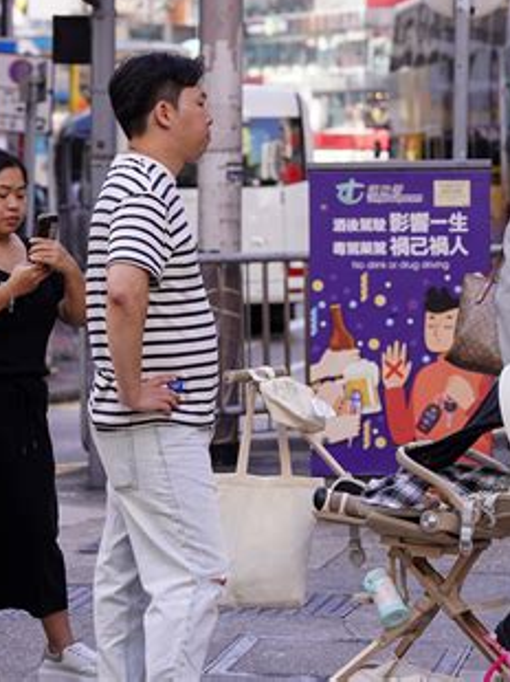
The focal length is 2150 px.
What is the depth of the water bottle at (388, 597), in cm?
655.5
